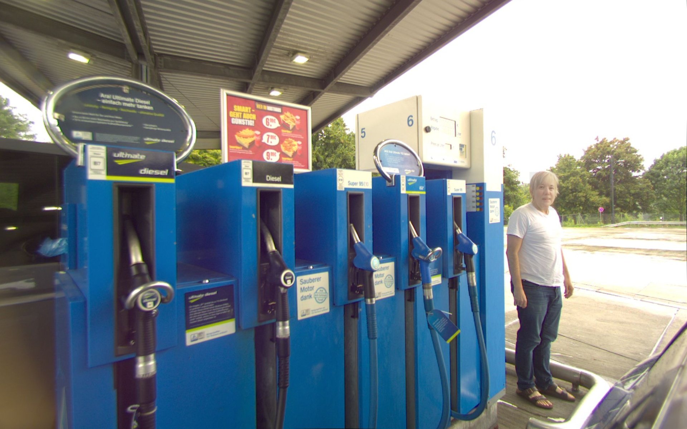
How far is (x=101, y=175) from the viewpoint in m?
1.71

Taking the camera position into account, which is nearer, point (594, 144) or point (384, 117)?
point (384, 117)

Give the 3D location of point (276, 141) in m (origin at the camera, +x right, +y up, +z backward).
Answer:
(-0.29, 0.31, -1.66)

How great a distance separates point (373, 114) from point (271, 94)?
2.60 feet

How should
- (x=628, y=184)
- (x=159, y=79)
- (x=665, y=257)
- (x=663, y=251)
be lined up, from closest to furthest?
(x=159, y=79)
(x=665, y=257)
(x=663, y=251)
(x=628, y=184)

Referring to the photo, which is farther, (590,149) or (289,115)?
(590,149)

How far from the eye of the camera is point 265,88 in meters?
1.33

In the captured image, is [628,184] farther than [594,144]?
No

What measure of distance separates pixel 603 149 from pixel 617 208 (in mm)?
8164

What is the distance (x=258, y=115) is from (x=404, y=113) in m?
0.90

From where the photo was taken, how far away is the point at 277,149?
1626 mm

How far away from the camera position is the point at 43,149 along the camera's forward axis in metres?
1.93

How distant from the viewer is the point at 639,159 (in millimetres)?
47814

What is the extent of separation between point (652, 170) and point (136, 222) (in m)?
67.6

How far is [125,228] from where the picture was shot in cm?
153

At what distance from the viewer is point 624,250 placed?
1447 cm

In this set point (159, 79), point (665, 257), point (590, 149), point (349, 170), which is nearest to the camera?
point (159, 79)

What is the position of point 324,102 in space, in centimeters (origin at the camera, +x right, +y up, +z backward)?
(-6, 44, -152)

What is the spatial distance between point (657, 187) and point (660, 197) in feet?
7.85

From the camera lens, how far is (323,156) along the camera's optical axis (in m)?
1.65

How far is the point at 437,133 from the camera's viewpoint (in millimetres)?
1754

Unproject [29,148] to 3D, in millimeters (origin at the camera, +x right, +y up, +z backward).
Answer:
(-1608, 310, -1846)

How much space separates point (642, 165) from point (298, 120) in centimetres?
6208
